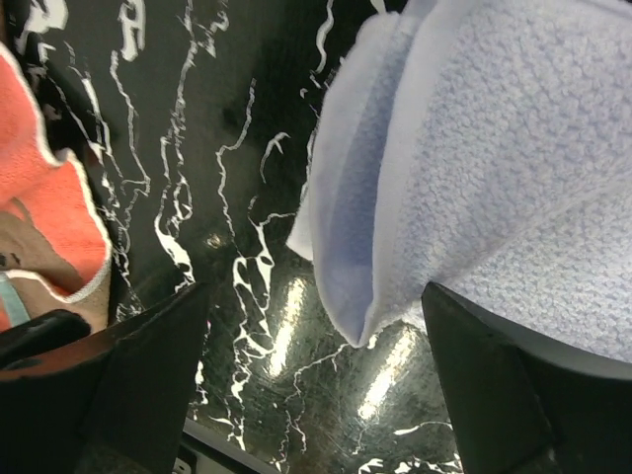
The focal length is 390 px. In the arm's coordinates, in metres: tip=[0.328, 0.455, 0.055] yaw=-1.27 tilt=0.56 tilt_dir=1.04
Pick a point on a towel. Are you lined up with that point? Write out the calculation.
Towel: at (501, 202)
Going straight down, the gripper lands at: (320, 285)
Error right in the image ≈ 0.059 m
Error up in the image ≈ 0.038 m
Image right, in the arm's axes = (cos(yaw), sin(yaw)) = (cos(-1.27), sin(-1.27)) = (0.296, -0.955)
Image up, in the arm's axes = (-sin(yaw), cos(yaw)) = (0.955, 0.296)
Move = error right × image right + error up × image up = 0.059 × (0.296, -0.955) + 0.038 × (0.955, 0.296) = (0.054, -0.045) m
Target = tip + move = (0.328, 0.455) + (0.054, -0.045) = (0.382, 0.410) m
Distance to move = √(0.054² + (-0.045)²) = 0.070 m
Lined up (within 0.02 m)? 0.070 ≥ 0.02, so no
